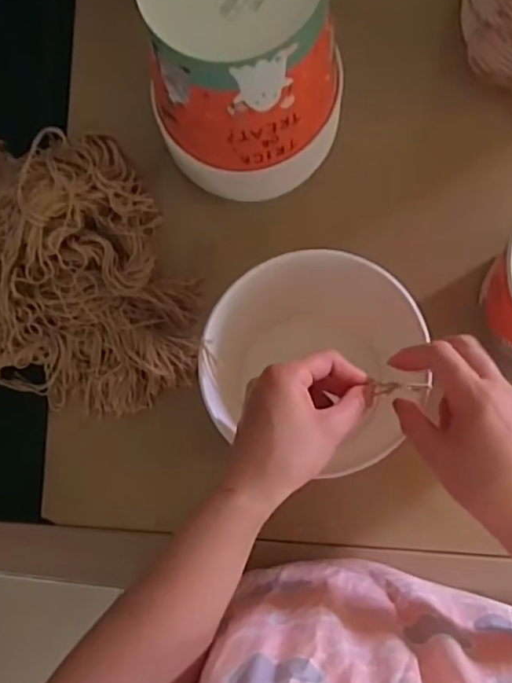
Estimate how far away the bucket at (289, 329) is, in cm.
50.6
